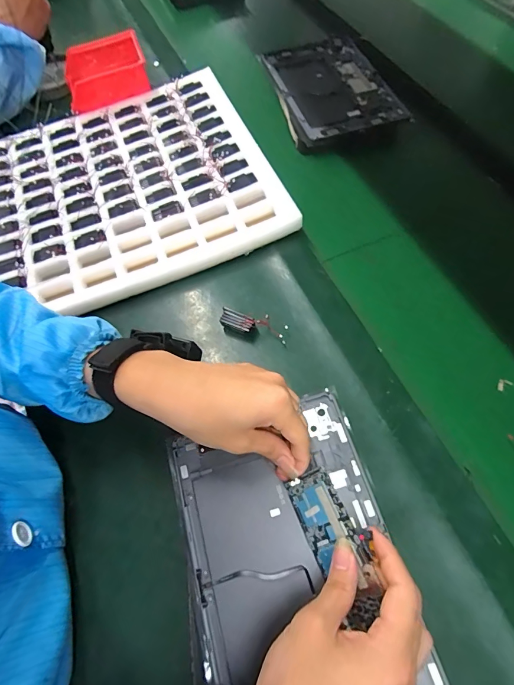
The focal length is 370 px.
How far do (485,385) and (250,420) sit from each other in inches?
10.37

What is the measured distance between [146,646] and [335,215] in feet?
1.861

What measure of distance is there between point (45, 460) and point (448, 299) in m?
0.438

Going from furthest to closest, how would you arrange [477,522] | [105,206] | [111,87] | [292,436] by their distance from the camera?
[111,87], [105,206], [477,522], [292,436]

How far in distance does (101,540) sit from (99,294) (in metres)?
0.265

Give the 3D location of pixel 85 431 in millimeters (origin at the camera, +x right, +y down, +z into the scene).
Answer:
(-176, 91, 382)

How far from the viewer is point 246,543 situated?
316mm

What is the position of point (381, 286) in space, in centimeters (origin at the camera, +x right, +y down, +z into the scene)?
(14.3, -6.5, 42.8)

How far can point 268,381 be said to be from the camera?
283 millimetres

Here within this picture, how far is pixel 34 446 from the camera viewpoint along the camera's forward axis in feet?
1.071

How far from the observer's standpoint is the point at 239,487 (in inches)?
13.17

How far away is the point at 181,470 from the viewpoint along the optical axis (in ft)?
1.129

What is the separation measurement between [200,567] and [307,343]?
0.231 meters

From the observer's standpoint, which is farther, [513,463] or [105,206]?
[105,206]

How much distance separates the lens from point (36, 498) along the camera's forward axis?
1.015ft

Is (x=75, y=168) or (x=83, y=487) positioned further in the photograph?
(x=75, y=168)

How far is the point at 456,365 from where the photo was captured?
1.280ft

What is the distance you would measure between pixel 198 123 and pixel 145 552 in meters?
0.552

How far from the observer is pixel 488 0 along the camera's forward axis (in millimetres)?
740

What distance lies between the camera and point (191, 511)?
1.080 ft

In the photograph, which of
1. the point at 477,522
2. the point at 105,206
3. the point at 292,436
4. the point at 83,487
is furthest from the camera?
the point at 105,206

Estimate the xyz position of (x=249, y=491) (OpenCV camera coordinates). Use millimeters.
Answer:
(-7, 133, 332)

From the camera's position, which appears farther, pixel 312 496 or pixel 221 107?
pixel 221 107
